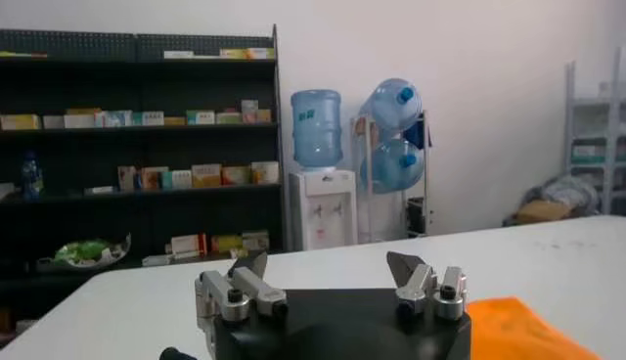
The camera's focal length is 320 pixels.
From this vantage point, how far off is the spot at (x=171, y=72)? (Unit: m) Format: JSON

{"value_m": 1.61}

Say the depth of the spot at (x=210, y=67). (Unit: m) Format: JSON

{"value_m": 1.59}

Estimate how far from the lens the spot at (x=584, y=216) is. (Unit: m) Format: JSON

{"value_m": 2.13}

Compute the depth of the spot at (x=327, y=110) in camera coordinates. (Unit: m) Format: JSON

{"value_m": 1.63}

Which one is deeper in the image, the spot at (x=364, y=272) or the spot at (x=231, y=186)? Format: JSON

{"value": "spot at (x=231, y=186)"}

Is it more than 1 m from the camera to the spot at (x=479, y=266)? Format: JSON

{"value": false}

